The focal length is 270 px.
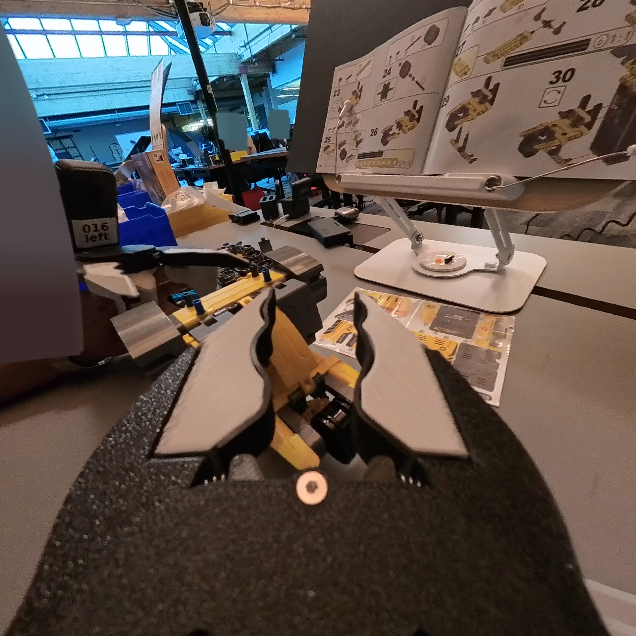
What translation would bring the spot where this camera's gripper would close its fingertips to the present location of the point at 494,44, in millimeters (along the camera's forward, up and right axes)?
(51, 194, 135)

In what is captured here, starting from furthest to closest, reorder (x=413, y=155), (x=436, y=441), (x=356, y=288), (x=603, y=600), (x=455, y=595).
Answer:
1. (x=356, y=288)
2. (x=413, y=155)
3. (x=603, y=600)
4. (x=436, y=441)
5. (x=455, y=595)

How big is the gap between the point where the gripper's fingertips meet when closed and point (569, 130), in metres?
0.206

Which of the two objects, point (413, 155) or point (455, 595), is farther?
point (413, 155)

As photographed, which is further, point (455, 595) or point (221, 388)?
point (221, 388)

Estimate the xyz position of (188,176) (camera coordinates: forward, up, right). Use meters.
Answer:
(4.466, 2.376, -2.165)

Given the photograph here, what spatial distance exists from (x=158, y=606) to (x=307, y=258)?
0.604 feet

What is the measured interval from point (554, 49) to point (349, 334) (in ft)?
0.879

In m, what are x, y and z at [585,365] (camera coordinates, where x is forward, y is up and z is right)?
(0.228, -0.040, 0.228)

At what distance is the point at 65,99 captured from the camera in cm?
462.5

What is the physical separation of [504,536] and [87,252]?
14.40 inches

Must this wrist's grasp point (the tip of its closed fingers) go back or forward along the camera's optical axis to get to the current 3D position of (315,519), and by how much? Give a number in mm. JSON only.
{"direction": "back", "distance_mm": 105}

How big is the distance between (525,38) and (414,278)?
0.782 ft

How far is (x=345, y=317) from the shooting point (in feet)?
1.110

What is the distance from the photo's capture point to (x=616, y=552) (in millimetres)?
137

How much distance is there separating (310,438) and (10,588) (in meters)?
0.217

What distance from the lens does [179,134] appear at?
421.3 centimetres

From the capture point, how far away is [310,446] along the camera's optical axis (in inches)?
5.29

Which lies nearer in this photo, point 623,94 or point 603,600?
point 603,600

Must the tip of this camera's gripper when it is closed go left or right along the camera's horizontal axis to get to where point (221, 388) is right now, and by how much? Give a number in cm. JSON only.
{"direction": "left", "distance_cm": 2.8}

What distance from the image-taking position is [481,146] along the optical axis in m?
0.220

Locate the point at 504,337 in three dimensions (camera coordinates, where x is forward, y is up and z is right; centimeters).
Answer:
(26.7, -2.0, 18.7)

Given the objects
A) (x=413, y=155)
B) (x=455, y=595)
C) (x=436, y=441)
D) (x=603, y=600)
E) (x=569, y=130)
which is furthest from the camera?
(x=413, y=155)

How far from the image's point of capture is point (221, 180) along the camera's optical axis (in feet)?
12.729

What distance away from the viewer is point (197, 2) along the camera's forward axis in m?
4.181

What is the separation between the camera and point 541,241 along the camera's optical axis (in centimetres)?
41.3

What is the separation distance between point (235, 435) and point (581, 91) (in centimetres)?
28.2
